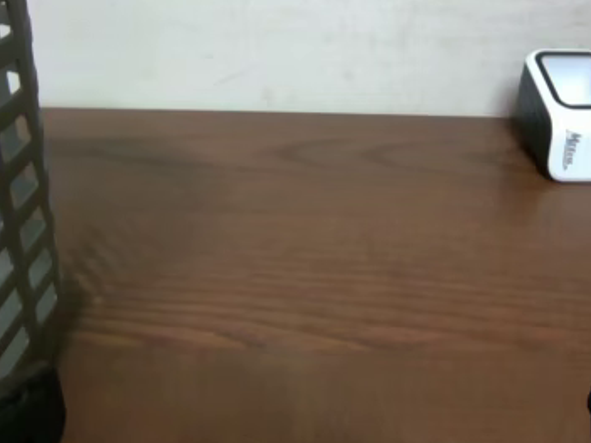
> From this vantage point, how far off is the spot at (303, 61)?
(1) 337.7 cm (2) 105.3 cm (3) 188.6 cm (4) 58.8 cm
(4)
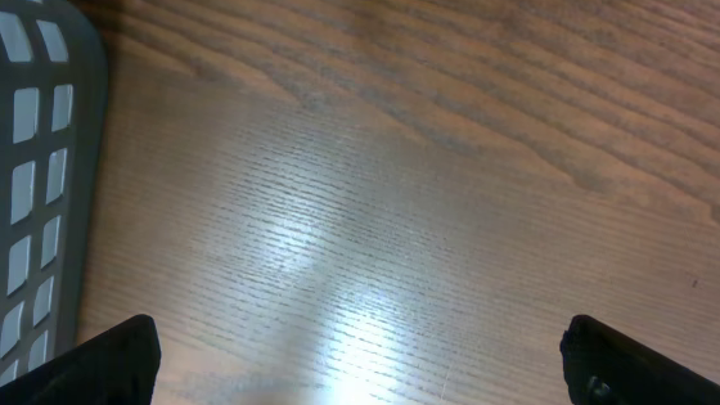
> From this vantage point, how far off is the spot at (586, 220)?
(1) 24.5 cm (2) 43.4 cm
(1)
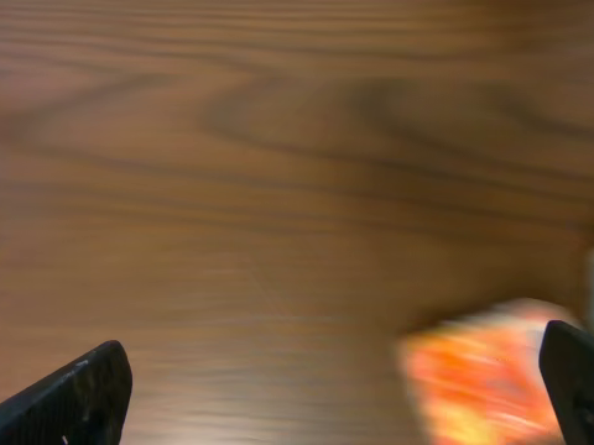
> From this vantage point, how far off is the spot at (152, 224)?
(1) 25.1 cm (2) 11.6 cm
(1)
